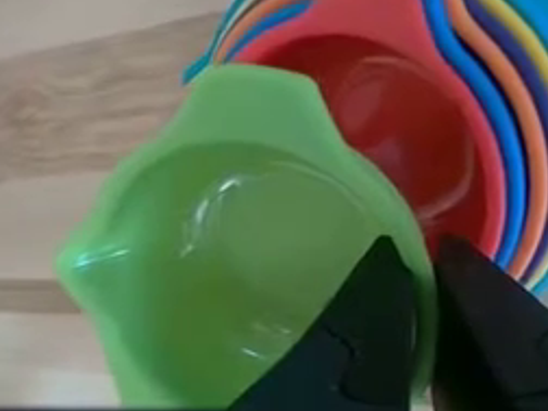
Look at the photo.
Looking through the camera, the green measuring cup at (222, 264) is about 121 mm away.
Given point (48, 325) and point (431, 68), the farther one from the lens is point (48, 325).
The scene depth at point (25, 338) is 324 mm.
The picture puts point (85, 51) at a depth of 243 mm.
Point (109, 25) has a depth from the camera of 233 mm.
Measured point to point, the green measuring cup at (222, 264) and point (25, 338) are 231 mm apart.
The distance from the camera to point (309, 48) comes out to 123 mm.
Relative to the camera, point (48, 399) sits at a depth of 333 mm.
